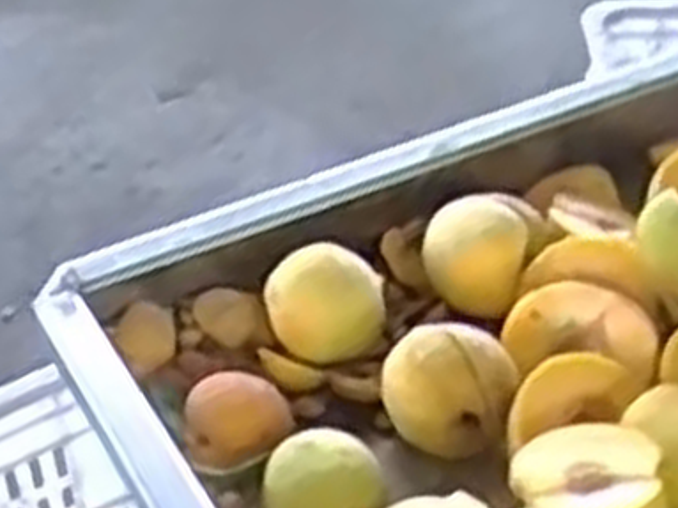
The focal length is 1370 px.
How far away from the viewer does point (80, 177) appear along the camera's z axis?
1.59 meters

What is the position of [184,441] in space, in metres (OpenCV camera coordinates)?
(-0.069, 0.083, 0.617)

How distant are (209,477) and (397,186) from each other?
0.20 m

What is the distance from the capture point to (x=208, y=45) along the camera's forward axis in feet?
5.79

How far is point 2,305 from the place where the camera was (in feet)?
4.72

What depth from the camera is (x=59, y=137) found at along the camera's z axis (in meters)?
1.62

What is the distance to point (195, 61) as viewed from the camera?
1748mm

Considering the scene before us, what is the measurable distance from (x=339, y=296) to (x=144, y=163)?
102.0cm

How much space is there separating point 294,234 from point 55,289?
126 mm

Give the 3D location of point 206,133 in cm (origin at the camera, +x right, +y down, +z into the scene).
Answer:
(-16.3, -14.8, 168.4)

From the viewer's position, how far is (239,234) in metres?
0.69

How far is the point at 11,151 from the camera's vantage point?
5.232 feet

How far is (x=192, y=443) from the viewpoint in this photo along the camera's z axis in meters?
0.62

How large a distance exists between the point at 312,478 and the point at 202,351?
11.4 centimetres

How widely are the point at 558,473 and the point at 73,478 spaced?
46.4 cm

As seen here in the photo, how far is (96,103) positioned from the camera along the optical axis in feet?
5.49

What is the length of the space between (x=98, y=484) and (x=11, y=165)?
2.349 feet

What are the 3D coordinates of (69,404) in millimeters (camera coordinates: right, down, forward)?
(-174, 98, 884)
